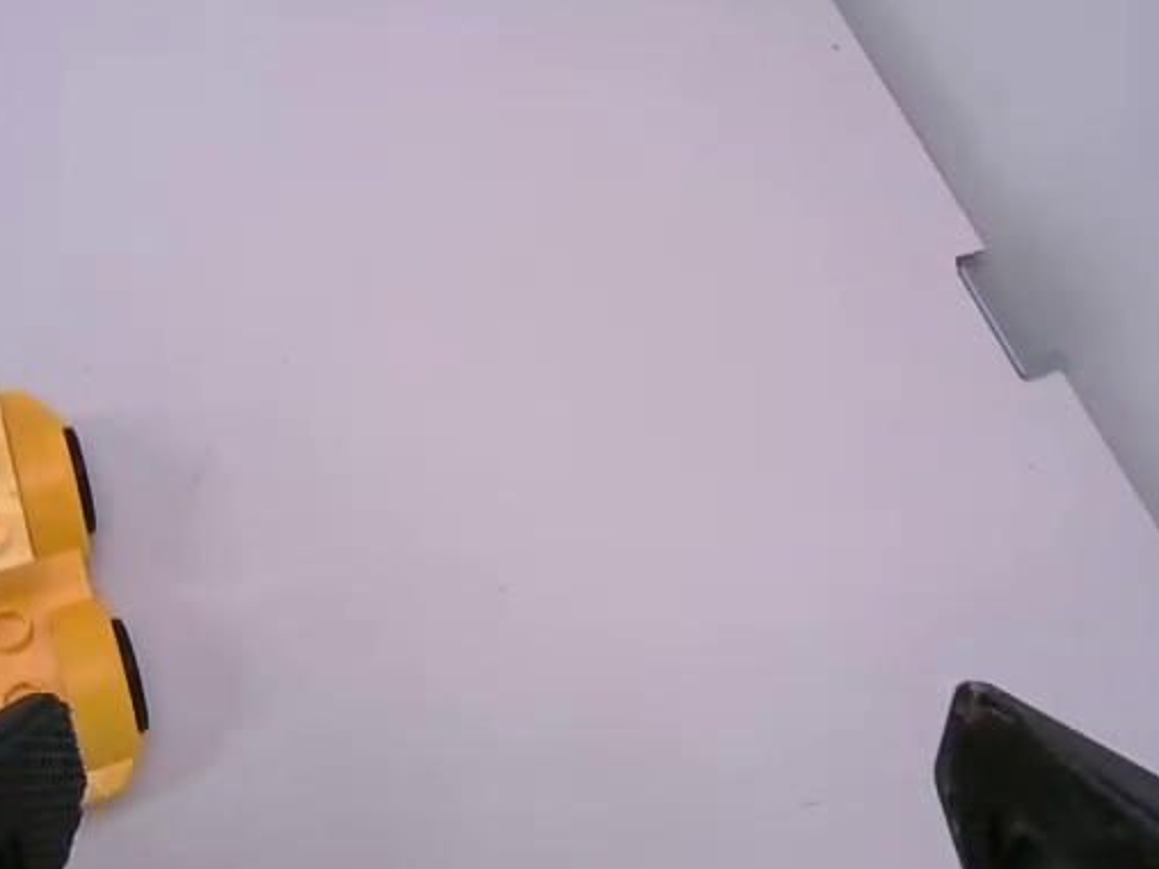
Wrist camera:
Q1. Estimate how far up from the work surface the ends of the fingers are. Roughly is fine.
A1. The tips are 145 mm up.

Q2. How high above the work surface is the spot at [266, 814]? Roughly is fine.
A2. It's 0 mm up.

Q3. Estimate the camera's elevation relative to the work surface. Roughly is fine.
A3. The camera is at 238 mm.

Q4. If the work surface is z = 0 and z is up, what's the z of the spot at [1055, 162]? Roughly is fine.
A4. Its height is 35 mm.

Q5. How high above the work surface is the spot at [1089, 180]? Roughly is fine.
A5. It's 43 mm up.

